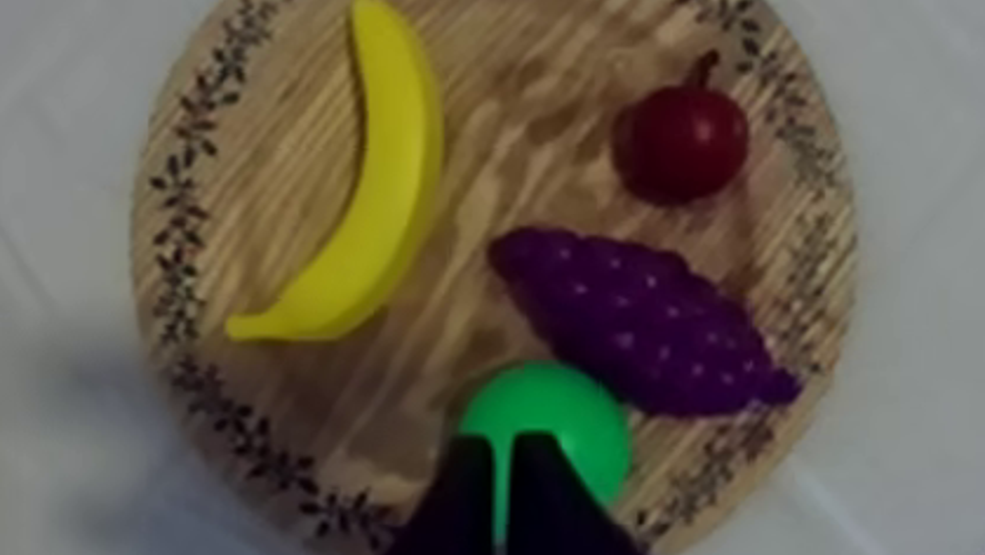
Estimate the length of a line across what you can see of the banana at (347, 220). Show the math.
Actual span ≈ 14.1 cm
Edge pixels: (301, 340), (420, 38)
Span in pixels = √((420 - 301)² + (340 - 38)²) = 325 px
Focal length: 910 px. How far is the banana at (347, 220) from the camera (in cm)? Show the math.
Depth = focal length × actual span / span in pixels = 910 × 14.1 / 325 = 39.5 cm
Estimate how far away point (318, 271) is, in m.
0.375
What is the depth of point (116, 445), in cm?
40.3
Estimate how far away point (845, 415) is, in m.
0.412
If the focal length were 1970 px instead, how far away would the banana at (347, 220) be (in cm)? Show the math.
Depth = focal length × actual span / span in pixels = 1970 × 14.1 / 325 = 85.5 cm
